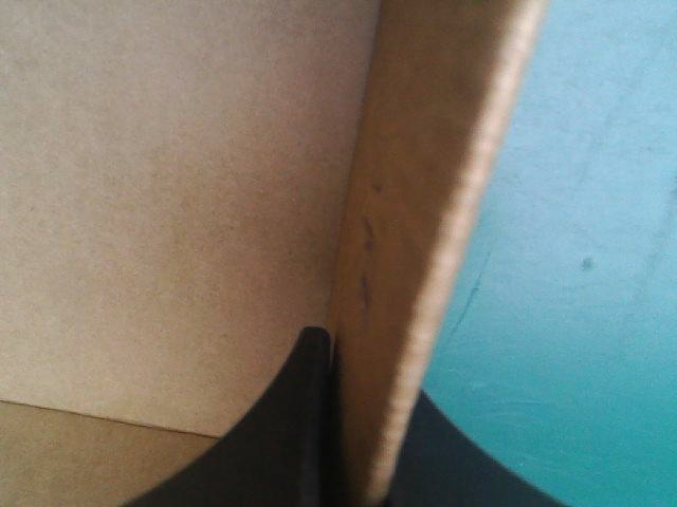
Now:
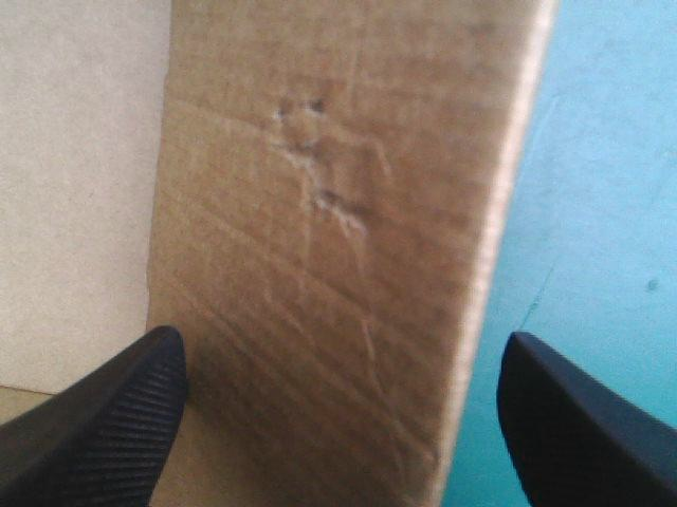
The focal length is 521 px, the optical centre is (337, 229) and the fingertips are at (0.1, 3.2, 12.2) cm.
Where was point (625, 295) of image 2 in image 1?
[562, 274]
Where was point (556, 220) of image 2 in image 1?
[490, 206]
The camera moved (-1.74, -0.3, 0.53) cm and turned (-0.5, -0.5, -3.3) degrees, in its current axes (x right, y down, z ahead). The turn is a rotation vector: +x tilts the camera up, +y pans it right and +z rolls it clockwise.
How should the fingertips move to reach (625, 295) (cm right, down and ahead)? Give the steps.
Same point in image 1: (562, 274)
Lens distortion: small
Without the rotation = (562, 274) rotated by (0.5, 0.5, 3.3) degrees = (564, 283)
Disparity in x = 564 - 625 = -61 px
Pixels from centre = 564 - 337 = 227 px
Depth = (focal length × move right - pixels from centre × move ahead) / disparity = (521 × (-1.74) - 227 × 0.53) / (-61) = (-906.54 - 120.31) / (-61) = -1026.85 / (-61) = 16.8 cm
Right of the camera = (x - centre x) × depth / focal length = (625 - 337) × 16.8 / 521 = 9.3 cm
Down from the camera = (y - centre y) × depth / focal length = (295 - 229) × 16.8 / 521 = 2.1 cm
From the fingertips = (right, down, depth) - fingertips = (9.3, 2.1, 16.8) - (0.1, 3.2, 12.2) = (9.2, -1.1, 4.6) cm
Between the fingers? no
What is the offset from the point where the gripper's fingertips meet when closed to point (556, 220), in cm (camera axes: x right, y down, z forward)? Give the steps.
Same point in image 1: (490, 206)
Lens distortion: small
Without the rotation = (490, 206) rotated by (0.5, 0.5, 3.3) degrees = (496, 210)
Disparity in x = 496 - 556 = -60 px
Pixels from centre = 496 - 337 = 159 px
Depth = (focal length × move right - pixels from centre × move ahead) / disparity = (521 × (-1.74) - 159 × 0.53) / (-60) = (-906.54 - 84.27) / (-60) = -990.81 / (-60) = 16.5 cm
Right of the camera = (x - centre x) × depth / focal length = (556 - 337) × 16.5 / 521 = 6.9 cm
Down from the camera = (y - centre y) × depth / focal length = (220 - 229) × 16.5 / 521 = -0.3 cm
From the fingertips = (right, down, depth) - fingertips = (6.9, -0.3, 16.5) - (0.1, 3.2, 12.2) = (6.8, -3.5, 4.3) cm
Between the fingers? no
